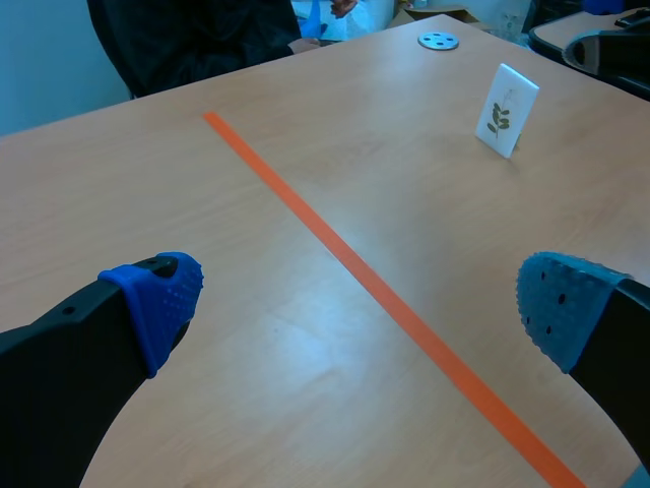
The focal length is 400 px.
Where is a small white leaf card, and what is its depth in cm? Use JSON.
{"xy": [507, 111], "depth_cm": 47.6}
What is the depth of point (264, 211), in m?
0.42
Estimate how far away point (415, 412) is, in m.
0.30
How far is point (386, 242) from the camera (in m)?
0.40
